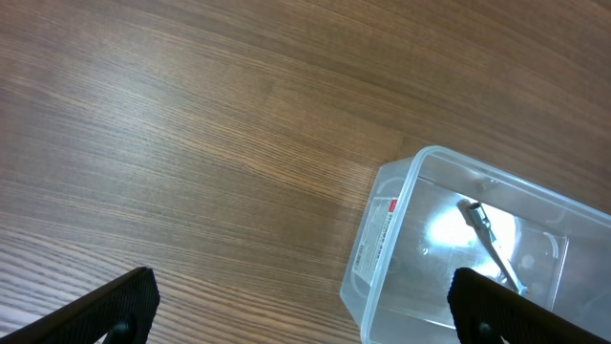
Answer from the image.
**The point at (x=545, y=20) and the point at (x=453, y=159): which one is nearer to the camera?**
the point at (x=453, y=159)

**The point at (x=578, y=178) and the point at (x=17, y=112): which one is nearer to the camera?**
the point at (x=17, y=112)

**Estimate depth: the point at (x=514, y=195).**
0.328 m

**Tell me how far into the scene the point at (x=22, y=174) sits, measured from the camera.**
0.291 m

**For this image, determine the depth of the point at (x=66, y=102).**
0.300 m

